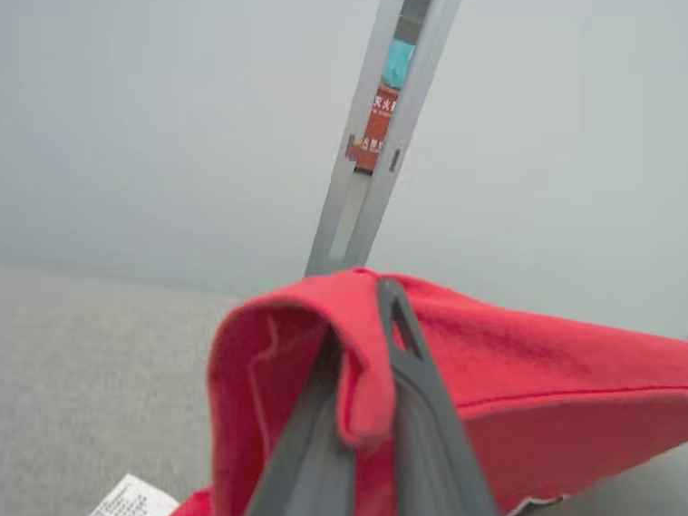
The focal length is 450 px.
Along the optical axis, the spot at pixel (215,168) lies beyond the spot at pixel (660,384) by 19.7 inches.
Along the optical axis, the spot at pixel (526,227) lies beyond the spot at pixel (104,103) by 9.4 inches.
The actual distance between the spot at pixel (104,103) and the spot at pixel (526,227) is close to 26.7 inches.
